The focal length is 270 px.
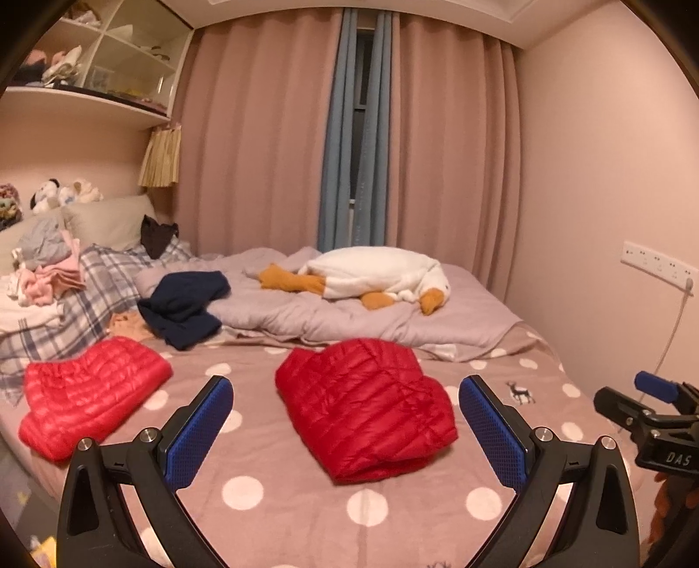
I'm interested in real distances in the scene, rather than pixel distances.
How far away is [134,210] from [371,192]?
1428mm

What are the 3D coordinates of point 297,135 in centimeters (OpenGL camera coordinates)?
(-30.9, 98.7, -137.7)

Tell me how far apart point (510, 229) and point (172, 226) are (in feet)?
6.973

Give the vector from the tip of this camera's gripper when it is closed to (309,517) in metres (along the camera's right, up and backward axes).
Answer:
(-0.059, -0.292, -0.176)

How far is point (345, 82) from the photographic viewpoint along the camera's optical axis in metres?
1.233

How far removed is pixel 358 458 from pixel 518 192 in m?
1.799

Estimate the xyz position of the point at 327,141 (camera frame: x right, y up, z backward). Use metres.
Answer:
(-0.124, 0.931, -1.383)

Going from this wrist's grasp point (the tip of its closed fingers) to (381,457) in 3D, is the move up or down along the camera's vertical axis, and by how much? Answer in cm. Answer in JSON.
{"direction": "down", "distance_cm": 20.5}

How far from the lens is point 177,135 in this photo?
1193mm

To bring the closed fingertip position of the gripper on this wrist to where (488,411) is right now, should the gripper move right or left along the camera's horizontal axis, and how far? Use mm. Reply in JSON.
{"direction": "right", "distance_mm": 50}

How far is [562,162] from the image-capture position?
0.987 metres

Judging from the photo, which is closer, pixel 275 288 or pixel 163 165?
pixel 275 288

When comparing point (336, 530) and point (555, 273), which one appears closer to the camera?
point (336, 530)

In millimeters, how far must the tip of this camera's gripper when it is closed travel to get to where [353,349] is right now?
397

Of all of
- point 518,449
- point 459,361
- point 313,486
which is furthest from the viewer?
point 459,361

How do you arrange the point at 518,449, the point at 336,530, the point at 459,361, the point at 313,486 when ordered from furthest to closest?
the point at 459,361
the point at 313,486
the point at 336,530
the point at 518,449

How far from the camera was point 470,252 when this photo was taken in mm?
1563

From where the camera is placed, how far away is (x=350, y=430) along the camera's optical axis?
0.398 metres

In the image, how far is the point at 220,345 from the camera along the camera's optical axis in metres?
0.755

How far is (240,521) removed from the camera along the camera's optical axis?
27.6 centimetres

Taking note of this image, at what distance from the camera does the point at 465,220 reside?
1.506 metres

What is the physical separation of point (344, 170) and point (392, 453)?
4.774 feet

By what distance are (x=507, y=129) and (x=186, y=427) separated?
2034mm

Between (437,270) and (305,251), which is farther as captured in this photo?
(305,251)

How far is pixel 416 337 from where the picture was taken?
81.0 centimetres

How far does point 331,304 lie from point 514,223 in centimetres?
136.8

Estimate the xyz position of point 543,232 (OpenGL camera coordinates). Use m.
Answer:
(1.142, 0.401, -1.251)
